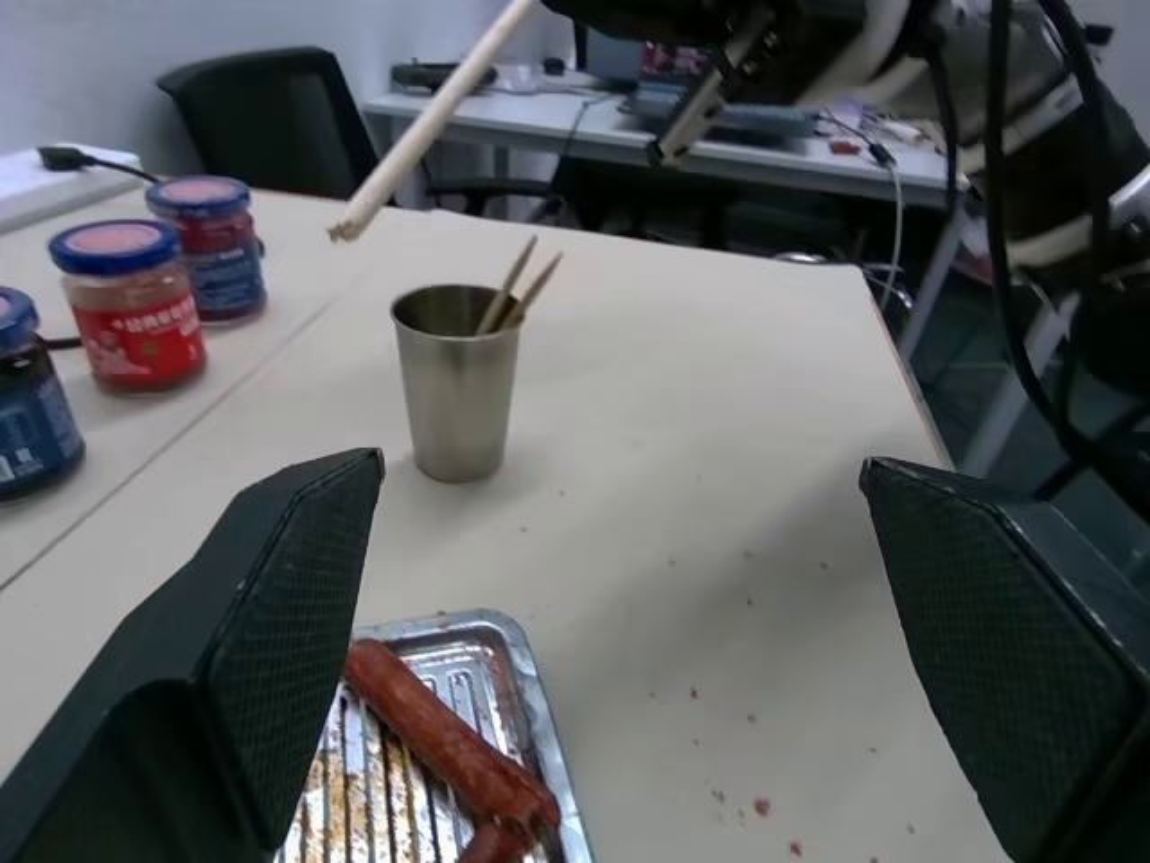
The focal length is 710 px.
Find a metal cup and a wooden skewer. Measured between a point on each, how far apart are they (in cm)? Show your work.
Metal cup: at (457, 369), depth ≈ 32.5 cm
Wooden skewer: at (489, 324), depth ≈ 34.5 cm
Gap across the image ≈ 2.7 cm
Depth gap = 34.5 − 32.5 = 2.0 cm
Straight-line distance = √(gap across the image² + depth gap²) = √(2.7² + 2.0²) = 3.4 cm
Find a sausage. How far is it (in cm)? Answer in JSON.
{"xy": [493, 786], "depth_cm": 21.0}
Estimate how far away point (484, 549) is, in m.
0.32
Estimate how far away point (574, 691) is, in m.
0.26
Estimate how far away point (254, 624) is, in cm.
6.3
